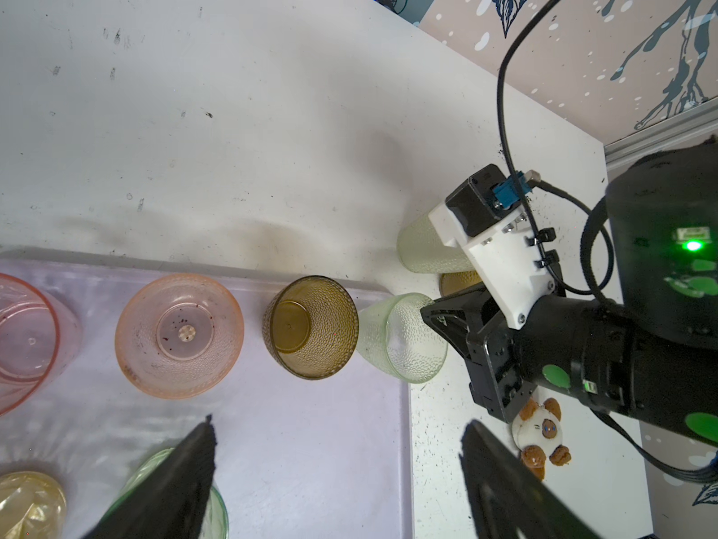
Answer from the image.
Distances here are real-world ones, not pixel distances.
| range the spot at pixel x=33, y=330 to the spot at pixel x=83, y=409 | 65 millimeters |
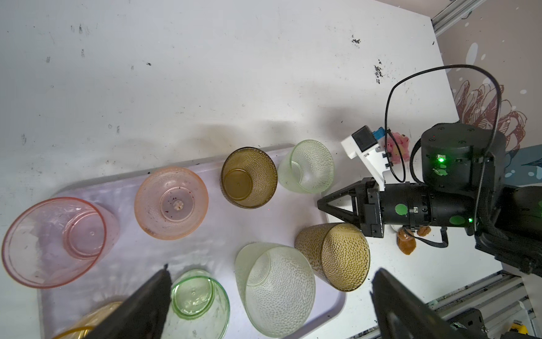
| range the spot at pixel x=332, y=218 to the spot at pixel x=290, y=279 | 190 millimeters |
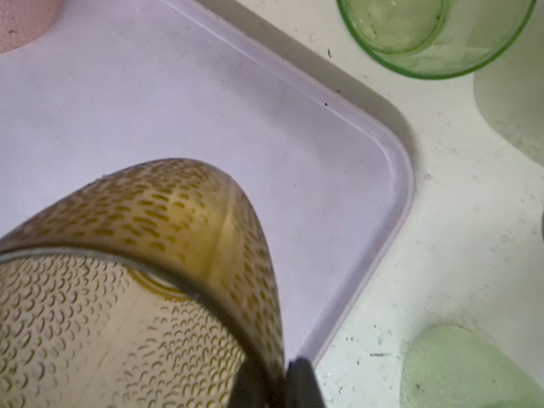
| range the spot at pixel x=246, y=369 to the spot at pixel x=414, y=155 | 183 millimeters |
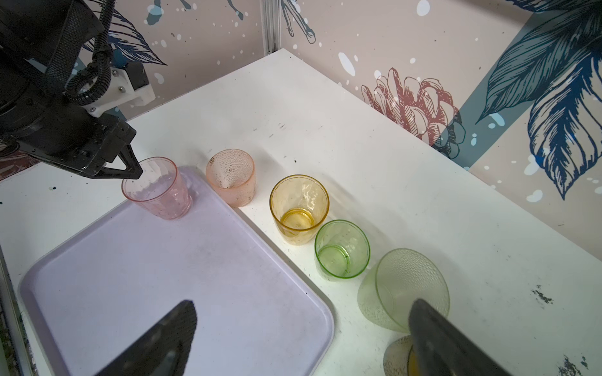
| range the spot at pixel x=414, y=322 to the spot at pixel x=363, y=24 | 559 millimeters |
